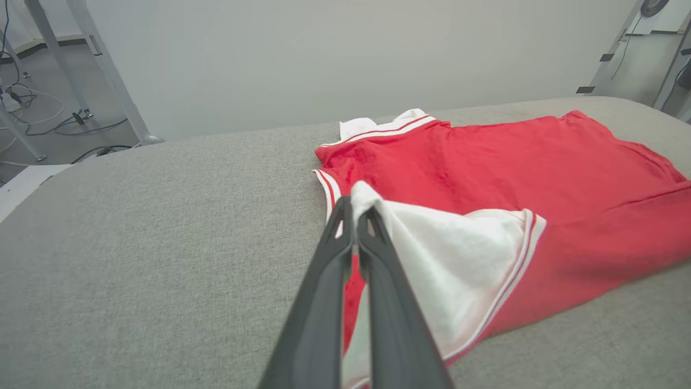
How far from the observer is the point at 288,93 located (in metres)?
0.588

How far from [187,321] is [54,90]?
7.160ft

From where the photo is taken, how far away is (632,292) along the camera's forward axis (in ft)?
0.639

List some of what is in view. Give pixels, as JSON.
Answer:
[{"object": "white sleeve", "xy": [459, 260]}]

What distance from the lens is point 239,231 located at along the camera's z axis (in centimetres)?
23.5

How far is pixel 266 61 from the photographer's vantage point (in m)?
0.535

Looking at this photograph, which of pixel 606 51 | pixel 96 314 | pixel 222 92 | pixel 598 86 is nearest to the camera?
pixel 96 314

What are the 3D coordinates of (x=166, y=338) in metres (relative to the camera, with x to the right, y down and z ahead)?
(-0.120, 0.104, 0.172)

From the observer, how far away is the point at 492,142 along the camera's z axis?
34.1 cm

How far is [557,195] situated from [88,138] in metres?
1.580

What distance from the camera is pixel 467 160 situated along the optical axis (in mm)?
308

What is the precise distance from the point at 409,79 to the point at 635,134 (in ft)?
1.357

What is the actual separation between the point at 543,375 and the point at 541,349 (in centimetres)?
1.5

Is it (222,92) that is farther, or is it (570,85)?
(570,85)

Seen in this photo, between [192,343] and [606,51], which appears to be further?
[606,51]

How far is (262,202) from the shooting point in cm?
26.1

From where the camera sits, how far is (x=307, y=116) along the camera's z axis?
634 mm

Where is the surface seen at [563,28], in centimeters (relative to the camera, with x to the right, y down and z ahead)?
(52.8, -37.5, 60.6)
